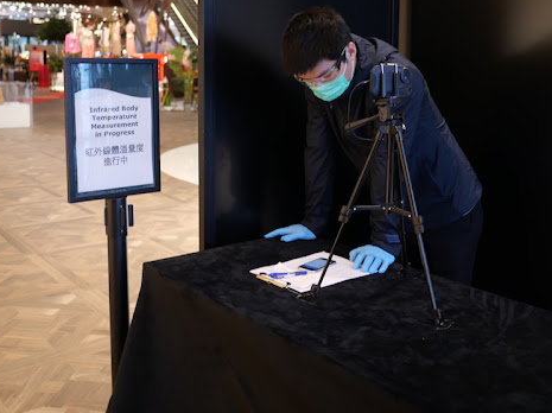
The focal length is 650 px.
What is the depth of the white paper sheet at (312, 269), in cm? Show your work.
Opposite edges: (250, 271), (366, 274)
True size across the line of sight ~ 31.3 cm
Size in the image = sqrt((366 - 250)**2 + (274 - 271)**2) = 116 px
Distance = focal length * true size / size in the image = 650 * 31.3 / 116 = 175.4 cm
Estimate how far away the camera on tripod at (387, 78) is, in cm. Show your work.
Opposite edges: (369, 80), (410, 80)
True size across the line of sight ~ 9.0 cm
Size in the image = 410 - 369 = 41 px
Distance = focal length * true size / size in the image = 650 * 9.0 / 41 = 142.7 cm
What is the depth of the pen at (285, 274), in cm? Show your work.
Opposite edges: (268, 276), (307, 273)
True size across the line of sight ~ 10.3 cm
Size in the image = sqrt((307 - 268)**2 + (276 - 273)**2) = 39 px
Distance = focal length * true size / size in the image = 650 * 10.3 / 39 = 171.7 cm
